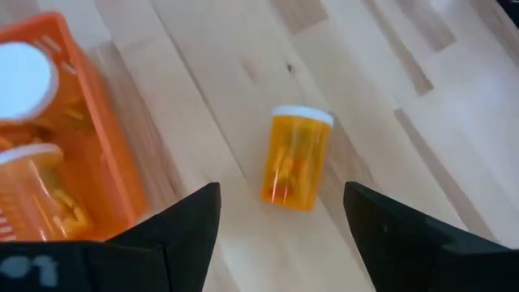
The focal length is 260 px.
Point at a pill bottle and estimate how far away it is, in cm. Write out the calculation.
Position in the image: (302, 122)
Endpoints: (285, 206), (305, 106)
Span in the image = √((305 − 285)² + (206 − 106)²) = 102 px
Physical span ≈ 7.1 cm
Depth = focal length × physical span / span in the image = 260 × 7.1 / 102 = 18.1 cm
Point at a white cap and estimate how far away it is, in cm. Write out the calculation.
Position in the image: (29, 77)
Endpoints: (29, 45), (29, 118)
Span in the image = 118 − 45 = 73 px
Physical span ≈ 4.4 cm
Depth = focal length × physical span / span in the image = 260 × 4.4 / 73 = 15.7 cm
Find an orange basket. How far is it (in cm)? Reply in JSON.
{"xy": [98, 170], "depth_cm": 20.8}
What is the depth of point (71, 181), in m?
0.20
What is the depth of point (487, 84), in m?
0.23
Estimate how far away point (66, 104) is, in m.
0.19
